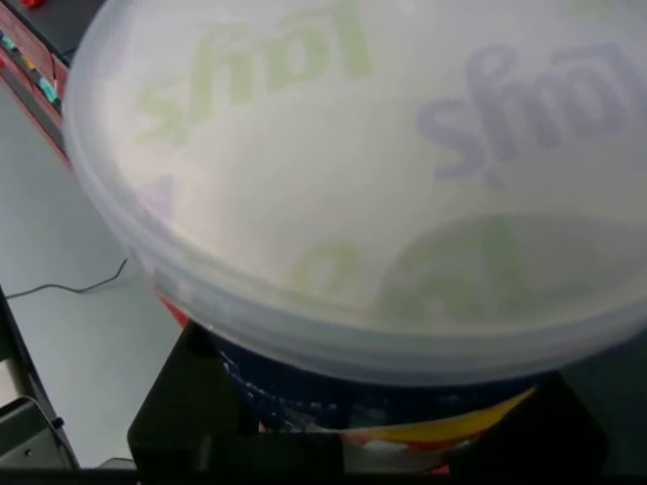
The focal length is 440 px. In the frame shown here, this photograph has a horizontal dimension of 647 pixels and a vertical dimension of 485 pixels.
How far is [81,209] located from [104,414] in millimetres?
738

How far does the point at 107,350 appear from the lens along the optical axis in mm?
1263

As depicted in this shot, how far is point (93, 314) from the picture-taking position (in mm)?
1325

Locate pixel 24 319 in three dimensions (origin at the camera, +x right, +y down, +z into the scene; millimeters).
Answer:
(-926, 241, 1327)

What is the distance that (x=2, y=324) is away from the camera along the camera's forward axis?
1.575ft

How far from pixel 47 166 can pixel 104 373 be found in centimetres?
91.5

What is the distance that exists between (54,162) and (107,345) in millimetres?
832

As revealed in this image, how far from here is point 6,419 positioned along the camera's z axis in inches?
17.01

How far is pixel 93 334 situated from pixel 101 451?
0.338 metres

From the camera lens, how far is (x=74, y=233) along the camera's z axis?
1486mm

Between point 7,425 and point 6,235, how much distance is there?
4.441ft

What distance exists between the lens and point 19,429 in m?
0.441

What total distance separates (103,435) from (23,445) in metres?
0.805

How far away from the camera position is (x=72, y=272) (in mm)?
1405

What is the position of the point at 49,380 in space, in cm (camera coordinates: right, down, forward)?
(-78.3, 39.5, 122.3)

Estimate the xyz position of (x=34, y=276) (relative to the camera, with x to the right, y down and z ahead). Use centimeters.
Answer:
(-95.1, 11.4, 140.8)

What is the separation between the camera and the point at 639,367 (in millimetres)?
252

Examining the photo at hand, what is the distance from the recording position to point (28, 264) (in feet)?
4.697
